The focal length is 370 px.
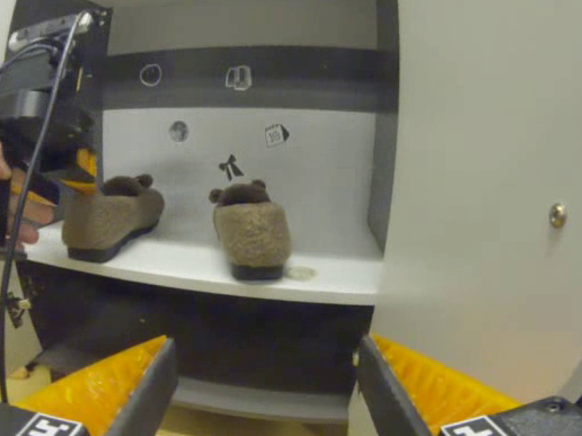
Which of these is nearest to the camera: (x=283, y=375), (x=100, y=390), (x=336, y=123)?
(x=100, y=390)

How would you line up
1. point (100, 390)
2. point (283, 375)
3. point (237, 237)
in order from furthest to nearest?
point (283, 375), point (237, 237), point (100, 390)

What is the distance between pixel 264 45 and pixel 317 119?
17.3 cm

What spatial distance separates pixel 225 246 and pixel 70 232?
16.9 cm

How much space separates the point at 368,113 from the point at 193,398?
21.24 inches

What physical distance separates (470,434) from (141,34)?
2.416 feet

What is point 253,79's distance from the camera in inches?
22.07

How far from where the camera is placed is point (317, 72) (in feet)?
1.793

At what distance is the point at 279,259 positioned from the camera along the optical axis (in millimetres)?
343

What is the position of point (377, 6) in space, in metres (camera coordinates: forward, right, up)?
(0.480, 0.148, 0.388)

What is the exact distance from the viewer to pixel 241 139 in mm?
590

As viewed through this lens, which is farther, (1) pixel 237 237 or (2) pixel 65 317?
(2) pixel 65 317

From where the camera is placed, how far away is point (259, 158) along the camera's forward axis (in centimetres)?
59.6

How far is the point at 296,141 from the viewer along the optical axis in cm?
58.2

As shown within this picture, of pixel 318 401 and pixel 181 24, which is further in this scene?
pixel 181 24

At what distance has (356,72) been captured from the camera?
538 millimetres

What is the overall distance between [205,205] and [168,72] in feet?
0.931

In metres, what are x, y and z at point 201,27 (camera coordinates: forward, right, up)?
(0.542, -0.154, 0.383)

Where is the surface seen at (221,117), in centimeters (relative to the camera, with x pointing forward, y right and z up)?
(58.4, -11.7, 19.3)

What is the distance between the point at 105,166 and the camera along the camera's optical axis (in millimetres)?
627

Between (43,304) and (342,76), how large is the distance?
2.057ft

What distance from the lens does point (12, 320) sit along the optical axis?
36.1 cm
